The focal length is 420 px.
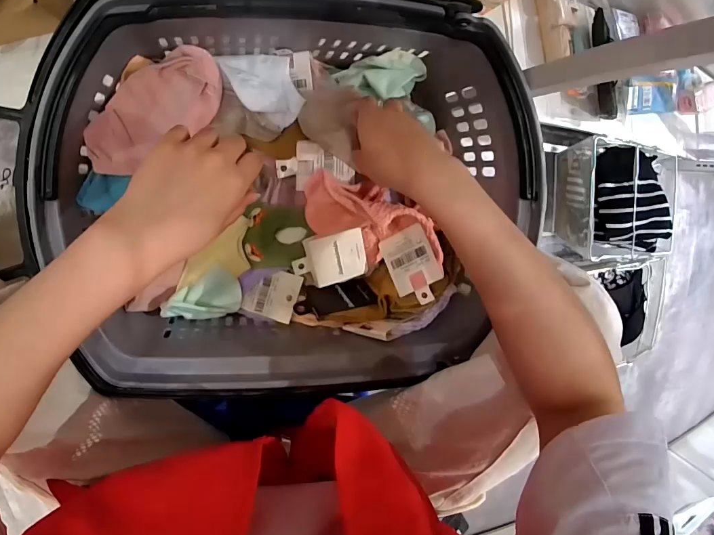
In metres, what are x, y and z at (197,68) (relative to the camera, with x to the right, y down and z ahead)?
(-0.149, -0.191, 0.345)

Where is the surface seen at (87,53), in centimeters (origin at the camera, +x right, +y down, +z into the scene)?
(-22.1, -17.9, 26.1)

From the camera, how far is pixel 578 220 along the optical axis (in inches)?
30.32

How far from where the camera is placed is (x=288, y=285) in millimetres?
446

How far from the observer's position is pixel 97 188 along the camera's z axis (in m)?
0.341

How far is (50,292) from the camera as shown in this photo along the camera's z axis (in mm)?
198

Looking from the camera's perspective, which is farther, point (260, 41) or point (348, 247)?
point (348, 247)

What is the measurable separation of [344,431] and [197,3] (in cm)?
34.3

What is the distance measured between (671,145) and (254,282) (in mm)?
955

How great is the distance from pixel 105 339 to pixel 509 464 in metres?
0.396

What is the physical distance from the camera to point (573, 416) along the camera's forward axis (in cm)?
25.0

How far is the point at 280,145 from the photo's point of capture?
423 millimetres

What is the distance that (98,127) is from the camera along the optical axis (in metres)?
0.329

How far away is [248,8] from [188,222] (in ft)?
0.641

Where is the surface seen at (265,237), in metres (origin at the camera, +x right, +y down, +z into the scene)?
(-0.099, -0.032, 0.444)

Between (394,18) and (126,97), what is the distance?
27.1 cm

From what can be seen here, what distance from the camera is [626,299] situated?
77.9 centimetres

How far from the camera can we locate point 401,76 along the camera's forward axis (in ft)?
1.334

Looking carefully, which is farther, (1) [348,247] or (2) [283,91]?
(1) [348,247]

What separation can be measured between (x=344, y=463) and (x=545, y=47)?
0.766 meters
